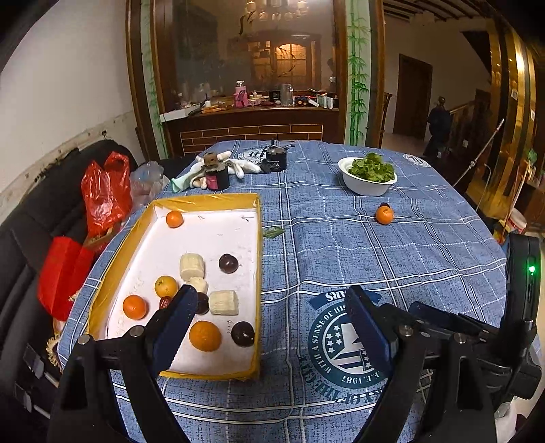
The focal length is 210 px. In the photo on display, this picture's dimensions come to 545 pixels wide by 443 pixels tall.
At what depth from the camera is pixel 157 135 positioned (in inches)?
55.25

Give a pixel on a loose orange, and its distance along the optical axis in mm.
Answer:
(384,215), 357 mm

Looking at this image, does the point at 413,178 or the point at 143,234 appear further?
the point at 413,178

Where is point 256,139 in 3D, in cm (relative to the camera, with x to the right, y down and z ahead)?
(-9.6, -56.3, 122.3)

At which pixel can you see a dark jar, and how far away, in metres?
[216, 176], 0.459 metres

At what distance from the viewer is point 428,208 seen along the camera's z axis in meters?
0.405

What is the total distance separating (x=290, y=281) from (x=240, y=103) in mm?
1238

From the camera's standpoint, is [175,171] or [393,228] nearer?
[393,228]

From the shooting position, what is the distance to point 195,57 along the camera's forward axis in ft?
3.459

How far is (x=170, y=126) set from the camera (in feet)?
4.025

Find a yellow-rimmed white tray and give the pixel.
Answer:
[257,259]

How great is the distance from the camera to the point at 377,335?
2.70 inches

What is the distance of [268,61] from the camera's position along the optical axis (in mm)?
1060

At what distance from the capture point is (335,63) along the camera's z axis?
3.249ft

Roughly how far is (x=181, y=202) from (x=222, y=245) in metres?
0.135

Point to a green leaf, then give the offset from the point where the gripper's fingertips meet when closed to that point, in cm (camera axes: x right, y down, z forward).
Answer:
(273,232), offset (0.2, -3.0, 22.6)

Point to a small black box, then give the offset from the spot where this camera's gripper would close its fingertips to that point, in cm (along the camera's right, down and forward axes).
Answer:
[277,163], offset (1.5, -21.1, 40.9)

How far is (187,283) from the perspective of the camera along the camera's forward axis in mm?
262

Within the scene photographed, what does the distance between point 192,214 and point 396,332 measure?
15.72 inches

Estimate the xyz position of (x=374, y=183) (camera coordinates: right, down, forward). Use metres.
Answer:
(0.214, -0.097, 0.395)

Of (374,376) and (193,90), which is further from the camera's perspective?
(193,90)

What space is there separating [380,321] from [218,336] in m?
0.182
